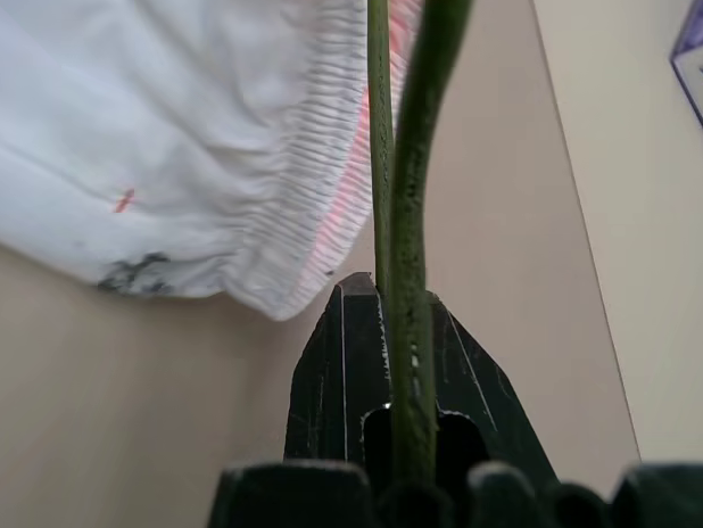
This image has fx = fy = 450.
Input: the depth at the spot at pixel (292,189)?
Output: 145 millimeters
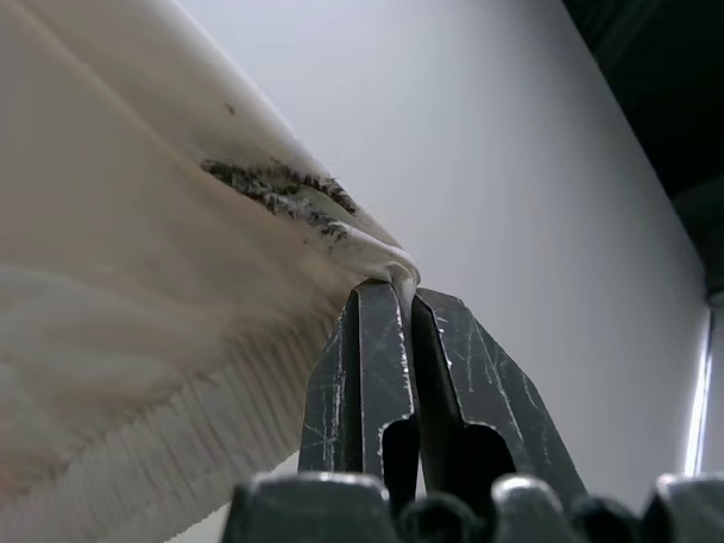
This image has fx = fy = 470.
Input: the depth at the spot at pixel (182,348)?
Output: 113 millimeters
